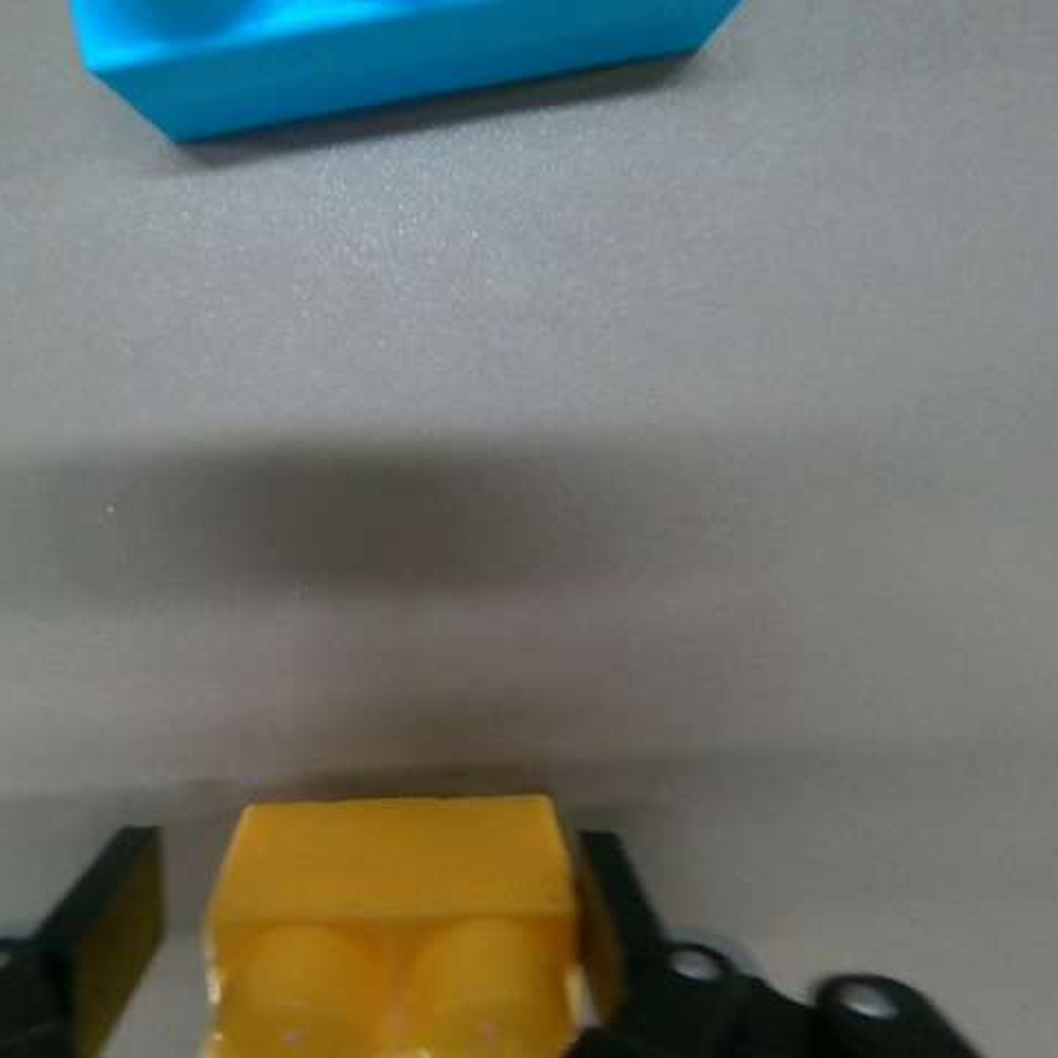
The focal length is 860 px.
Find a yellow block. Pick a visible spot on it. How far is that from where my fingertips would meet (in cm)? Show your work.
Where the fingertips would meet: at (369, 861), depth ≈ 16.4 cm
Yellow block: at (404, 926), depth ≈ 14.1 cm
Forward = object depth - fingertip depth = 14.1 - 16.4 = -2.3 cm
Right of the fingertips ≈ 0.7 cm
Down from the fingertips ≈ 0.2 cm
Total distance = sqrt(forward^2 + right^2 + down^2) = sqrt((-2.3)^2 + 0.7^2 + 0.2^2) = 2.4 cm
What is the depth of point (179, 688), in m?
0.167
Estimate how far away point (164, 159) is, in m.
0.146
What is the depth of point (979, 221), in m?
0.150
